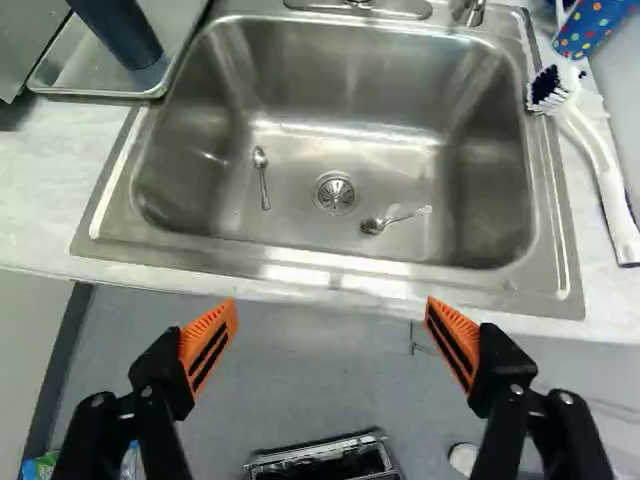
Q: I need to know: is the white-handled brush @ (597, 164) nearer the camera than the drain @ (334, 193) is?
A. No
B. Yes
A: B. Yes
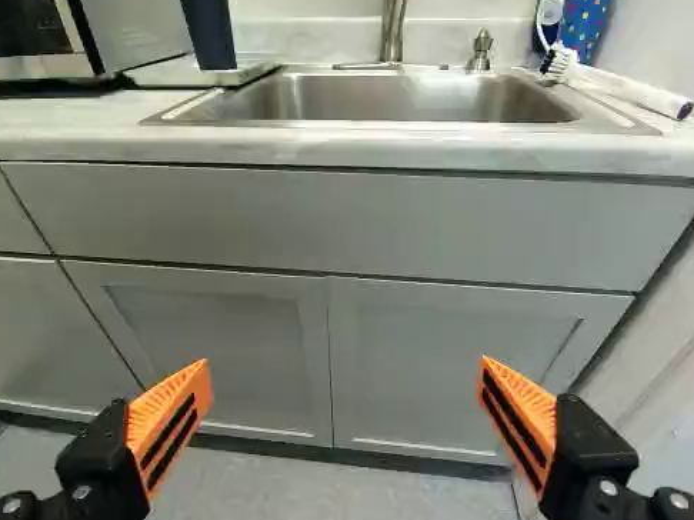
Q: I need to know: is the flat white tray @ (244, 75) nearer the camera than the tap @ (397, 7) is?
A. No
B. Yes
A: B. Yes
